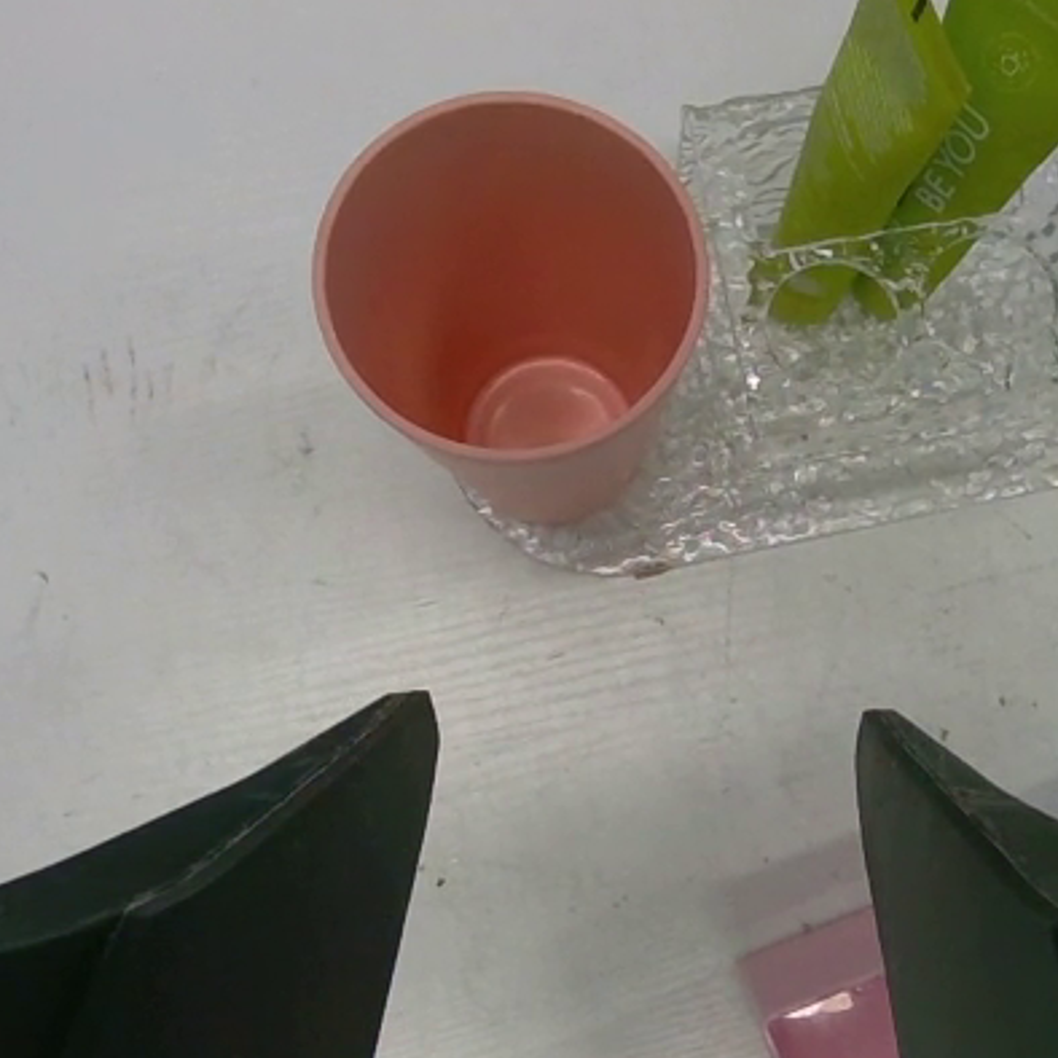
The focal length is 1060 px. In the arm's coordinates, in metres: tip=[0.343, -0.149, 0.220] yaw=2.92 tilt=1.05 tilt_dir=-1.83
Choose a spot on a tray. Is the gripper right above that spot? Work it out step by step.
Tray: at (978, 409)
Where the gripper would land: (626, 755)
Gap right in the image ≈ 0.121 m
Gap up in the image ≈ 0.123 m
Image right, in the arm's axes = (cos(yaw), sin(yaw)) = (cos(2.92), sin(2.92)) = (-0.976, 0.220)
Image up, in the arm's axes = (-sin(yaw), cos(yaw)) = (-0.220, -0.976)
Move = gap right · image right + gap up · image up = 0.121 · (-0.976, 0.220) + 0.123 · (-0.220, -0.976) = (-0.145, -0.093) m
Goal = tip + move = (0.343, -0.149) + (-0.145, -0.093) = (0.198, -0.242) m
Distance to move = √((-0.145)² + (-0.093)²) = 0.172 m
Lined up (within 0.02 m)? 0.172 ≥ 0.02, so no
